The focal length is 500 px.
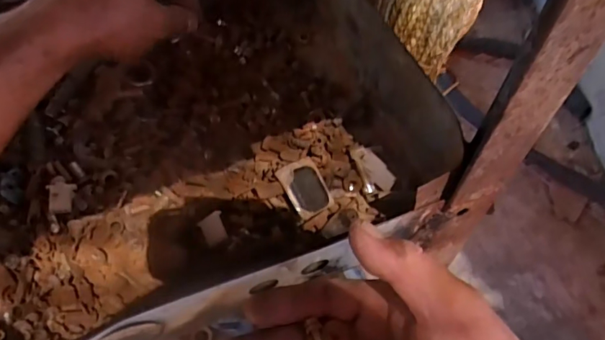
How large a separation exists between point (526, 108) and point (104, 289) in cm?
28.1

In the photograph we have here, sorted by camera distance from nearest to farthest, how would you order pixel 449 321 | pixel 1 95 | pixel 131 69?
pixel 449 321 → pixel 1 95 → pixel 131 69

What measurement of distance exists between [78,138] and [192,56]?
0.412ft

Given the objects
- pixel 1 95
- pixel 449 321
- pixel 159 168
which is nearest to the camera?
pixel 449 321

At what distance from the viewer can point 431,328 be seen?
0.728 feet

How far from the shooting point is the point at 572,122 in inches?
39.52

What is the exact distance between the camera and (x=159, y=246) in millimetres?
327

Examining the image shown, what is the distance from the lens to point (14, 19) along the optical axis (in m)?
0.295

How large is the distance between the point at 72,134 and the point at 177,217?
0.116 meters

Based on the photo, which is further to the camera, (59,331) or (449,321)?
(59,331)

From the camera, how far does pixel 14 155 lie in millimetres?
381

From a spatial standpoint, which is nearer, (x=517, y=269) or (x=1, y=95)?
(x=1, y=95)

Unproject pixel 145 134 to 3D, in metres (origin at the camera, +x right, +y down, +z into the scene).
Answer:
(-0.126, -0.028, 0.395)

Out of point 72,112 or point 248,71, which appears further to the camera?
point 248,71

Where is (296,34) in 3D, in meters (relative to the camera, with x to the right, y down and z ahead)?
(-0.006, -0.128, 0.471)

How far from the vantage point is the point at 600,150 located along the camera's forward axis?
0.960 m

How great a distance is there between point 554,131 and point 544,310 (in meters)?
0.378

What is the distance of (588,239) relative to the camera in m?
0.881

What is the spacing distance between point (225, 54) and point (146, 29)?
111mm

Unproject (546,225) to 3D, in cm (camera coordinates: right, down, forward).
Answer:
(44.0, 10.1, 89.3)

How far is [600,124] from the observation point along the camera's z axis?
96.1 cm

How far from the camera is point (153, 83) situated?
1.376 ft

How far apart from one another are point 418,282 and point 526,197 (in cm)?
78.8
